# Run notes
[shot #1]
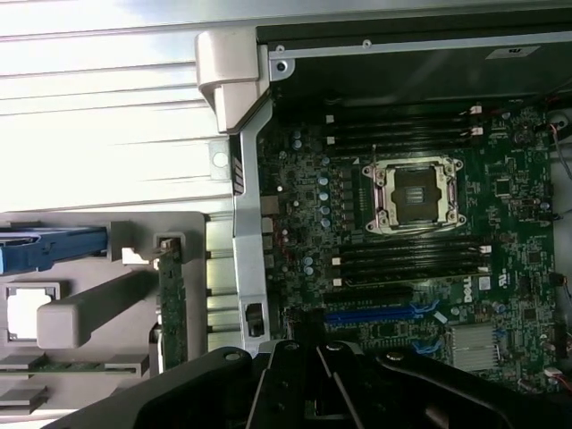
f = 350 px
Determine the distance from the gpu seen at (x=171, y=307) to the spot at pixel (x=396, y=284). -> roughly 21.7 cm
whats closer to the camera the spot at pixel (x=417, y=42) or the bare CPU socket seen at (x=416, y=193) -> the spot at pixel (x=417, y=42)
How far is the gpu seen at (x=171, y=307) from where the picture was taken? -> roughly 30.6 cm
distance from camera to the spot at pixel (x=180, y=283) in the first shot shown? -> roughly 33.7 cm
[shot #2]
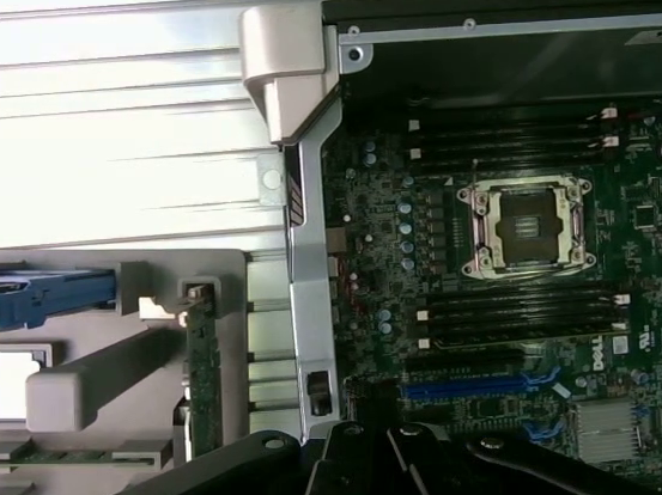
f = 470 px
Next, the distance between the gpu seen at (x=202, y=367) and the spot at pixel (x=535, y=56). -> roughly 27.0 cm
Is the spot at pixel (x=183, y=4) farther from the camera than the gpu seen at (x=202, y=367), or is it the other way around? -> the spot at pixel (x=183, y=4)
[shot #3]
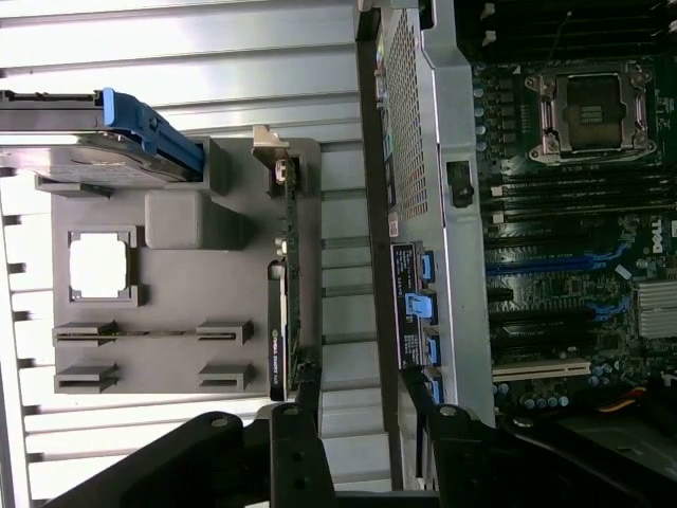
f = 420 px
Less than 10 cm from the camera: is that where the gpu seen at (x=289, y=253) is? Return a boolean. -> false
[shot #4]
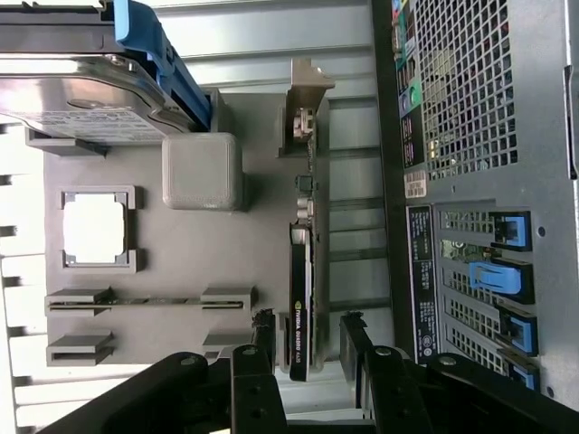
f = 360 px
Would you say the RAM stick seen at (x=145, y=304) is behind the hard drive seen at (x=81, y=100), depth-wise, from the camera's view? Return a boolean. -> true
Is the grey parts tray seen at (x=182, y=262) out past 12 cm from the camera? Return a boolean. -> true
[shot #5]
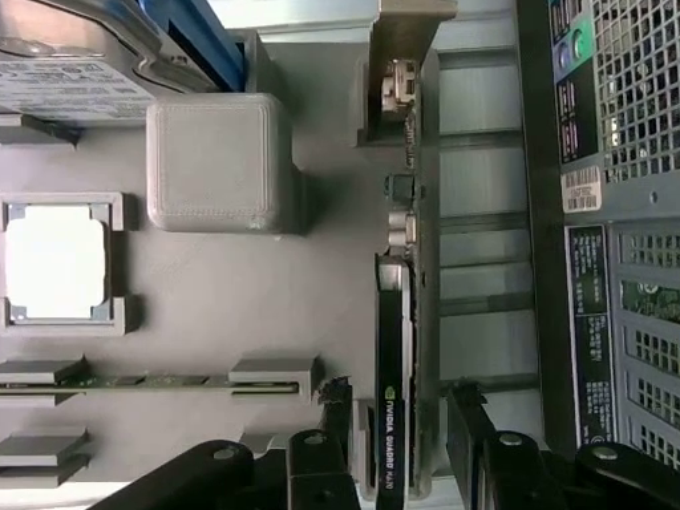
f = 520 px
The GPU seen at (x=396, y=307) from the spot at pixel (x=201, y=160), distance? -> roughly 8.8 cm
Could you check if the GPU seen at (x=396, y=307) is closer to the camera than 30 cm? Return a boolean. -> true
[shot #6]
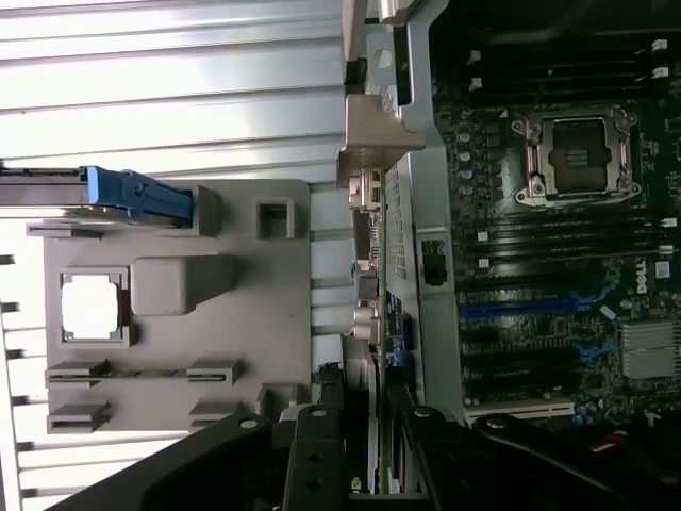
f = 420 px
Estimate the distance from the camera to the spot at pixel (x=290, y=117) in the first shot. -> roughly 34.6 cm
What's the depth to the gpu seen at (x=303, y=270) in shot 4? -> roughly 19.9 cm
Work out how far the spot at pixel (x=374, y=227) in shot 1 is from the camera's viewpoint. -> roughly 35.1 cm
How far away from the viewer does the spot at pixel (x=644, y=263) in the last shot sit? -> roughly 33.6 cm
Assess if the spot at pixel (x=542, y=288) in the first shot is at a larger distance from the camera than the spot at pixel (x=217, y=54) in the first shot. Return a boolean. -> true
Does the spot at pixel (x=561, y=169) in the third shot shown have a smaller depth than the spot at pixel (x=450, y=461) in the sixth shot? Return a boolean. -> false
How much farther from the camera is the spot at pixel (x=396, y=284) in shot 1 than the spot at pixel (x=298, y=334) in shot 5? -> 10.5 cm
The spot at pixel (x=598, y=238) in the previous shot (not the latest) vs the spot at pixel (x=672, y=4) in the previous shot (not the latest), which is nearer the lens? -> the spot at pixel (x=672, y=4) in the previous shot (not the latest)
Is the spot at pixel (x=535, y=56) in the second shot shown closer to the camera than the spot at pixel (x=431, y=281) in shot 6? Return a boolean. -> false
